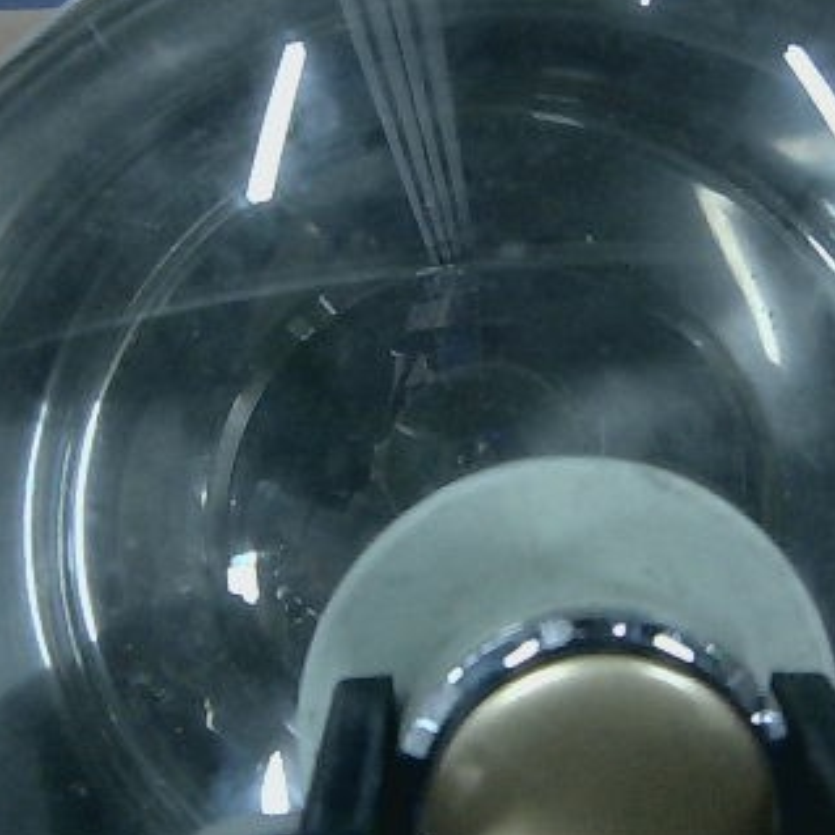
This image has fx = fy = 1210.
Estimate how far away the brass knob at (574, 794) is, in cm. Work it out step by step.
Actual span ≈ 3.8 cm
Edges: (425, 794), (778, 794)
Span in the image = 778 - 425 = 353 px
Depth = focal length · actual span / span in the image = 1210 · 3.8 / 353 = 13.0 cm
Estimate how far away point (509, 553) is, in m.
0.148
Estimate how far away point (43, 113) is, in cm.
18.9
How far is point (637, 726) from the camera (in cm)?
12.8
